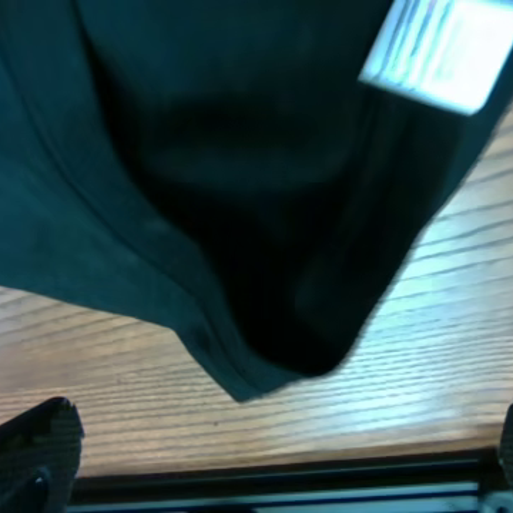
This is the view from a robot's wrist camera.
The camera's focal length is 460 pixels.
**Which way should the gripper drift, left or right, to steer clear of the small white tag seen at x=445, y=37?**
Left

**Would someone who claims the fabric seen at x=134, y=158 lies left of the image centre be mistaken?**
No

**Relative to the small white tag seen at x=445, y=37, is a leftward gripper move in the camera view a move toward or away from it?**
Away from

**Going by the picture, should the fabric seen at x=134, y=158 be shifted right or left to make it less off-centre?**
Right

